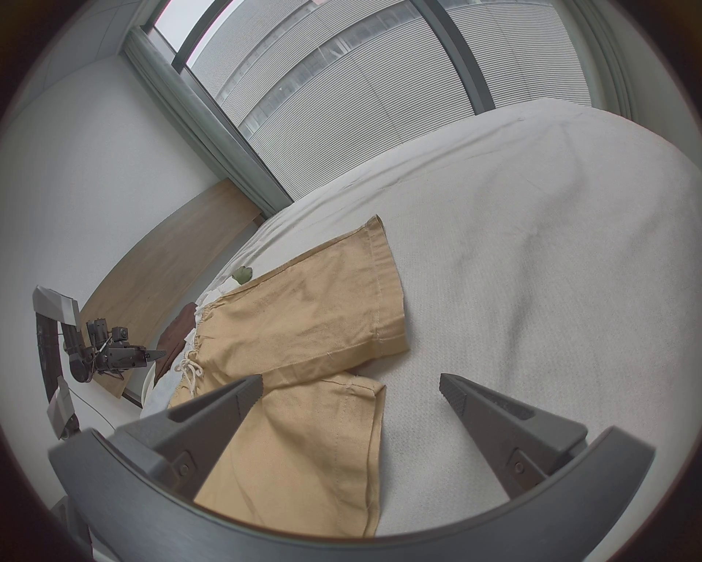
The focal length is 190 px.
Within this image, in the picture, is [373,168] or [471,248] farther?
[373,168]

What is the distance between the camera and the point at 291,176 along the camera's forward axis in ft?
3.989

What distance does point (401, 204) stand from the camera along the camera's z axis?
0.299 metres

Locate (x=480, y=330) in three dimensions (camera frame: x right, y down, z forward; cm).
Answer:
(8.5, 3.2, 10.6)

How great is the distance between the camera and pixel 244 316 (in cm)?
32.2

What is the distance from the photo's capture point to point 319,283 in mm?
261

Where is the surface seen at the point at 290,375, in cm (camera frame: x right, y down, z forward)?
(-4.6, 7.3, 13.4)

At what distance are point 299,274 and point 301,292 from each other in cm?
5.7

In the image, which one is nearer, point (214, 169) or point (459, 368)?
point (459, 368)

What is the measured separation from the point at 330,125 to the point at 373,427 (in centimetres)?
132.9

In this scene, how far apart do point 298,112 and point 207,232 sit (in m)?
0.935

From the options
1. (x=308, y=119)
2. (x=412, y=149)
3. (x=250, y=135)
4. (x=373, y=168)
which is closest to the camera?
(x=412, y=149)

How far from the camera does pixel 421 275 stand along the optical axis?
0.563ft

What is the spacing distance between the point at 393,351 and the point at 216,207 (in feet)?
4.730

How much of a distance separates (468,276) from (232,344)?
254 mm

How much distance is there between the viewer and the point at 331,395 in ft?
0.386

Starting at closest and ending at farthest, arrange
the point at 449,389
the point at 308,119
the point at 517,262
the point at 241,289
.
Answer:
the point at 449,389 < the point at 517,262 < the point at 241,289 < the point at 308,119

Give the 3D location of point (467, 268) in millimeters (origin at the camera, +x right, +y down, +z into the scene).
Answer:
(99, -11, 145)

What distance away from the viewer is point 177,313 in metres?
0.790

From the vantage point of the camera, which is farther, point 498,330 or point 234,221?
point 234,221

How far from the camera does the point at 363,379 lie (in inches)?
4.71

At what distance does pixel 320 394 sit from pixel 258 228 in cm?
152.8

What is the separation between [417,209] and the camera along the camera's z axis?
259mm
